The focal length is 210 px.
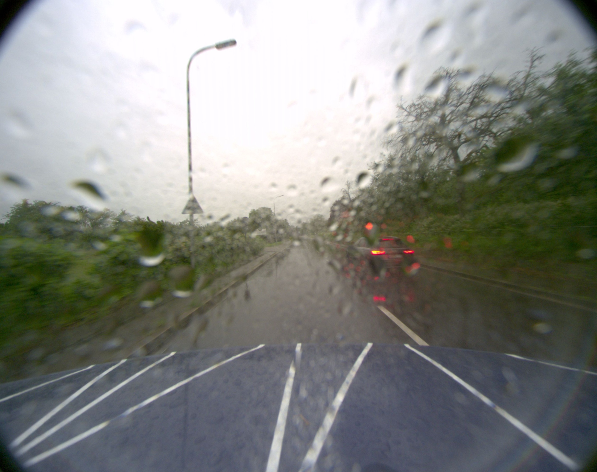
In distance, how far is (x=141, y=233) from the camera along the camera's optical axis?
45.8 metres

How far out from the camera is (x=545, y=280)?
5.98 metres

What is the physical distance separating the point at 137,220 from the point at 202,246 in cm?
4862

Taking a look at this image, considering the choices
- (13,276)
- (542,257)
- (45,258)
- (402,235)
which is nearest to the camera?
(13,276)

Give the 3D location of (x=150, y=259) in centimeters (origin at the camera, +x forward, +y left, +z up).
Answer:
(555, 395, -57)

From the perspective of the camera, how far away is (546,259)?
6.28 m

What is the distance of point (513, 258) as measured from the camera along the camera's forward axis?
7.08 meters

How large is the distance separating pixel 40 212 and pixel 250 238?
60006 millimetres

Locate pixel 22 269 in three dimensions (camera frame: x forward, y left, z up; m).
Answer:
(3.06, 4.04, -0.46)

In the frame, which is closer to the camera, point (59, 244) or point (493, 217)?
point (493, 217)

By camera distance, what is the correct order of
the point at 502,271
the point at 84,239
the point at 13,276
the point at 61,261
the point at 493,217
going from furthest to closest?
the point at 84,239, the point at 493,217, the point at 502,271, the point at 61,261, the point at 13,276

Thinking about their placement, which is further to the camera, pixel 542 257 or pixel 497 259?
pixel 497 259

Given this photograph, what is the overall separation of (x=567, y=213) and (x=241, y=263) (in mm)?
15342

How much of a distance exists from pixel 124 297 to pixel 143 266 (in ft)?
2.93

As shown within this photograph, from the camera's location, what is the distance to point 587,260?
5443 millimetres

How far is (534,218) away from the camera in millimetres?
9523

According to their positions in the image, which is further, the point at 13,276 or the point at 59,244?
the point at 59,244

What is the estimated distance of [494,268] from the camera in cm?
747

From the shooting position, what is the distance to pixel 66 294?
386 centimetres

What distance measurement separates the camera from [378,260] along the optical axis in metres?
6.94

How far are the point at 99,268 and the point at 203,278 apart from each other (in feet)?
11.0

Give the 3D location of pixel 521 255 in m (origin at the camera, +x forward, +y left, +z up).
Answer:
(6.93, -7.34, -0.55)

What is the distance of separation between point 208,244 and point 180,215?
2.68m
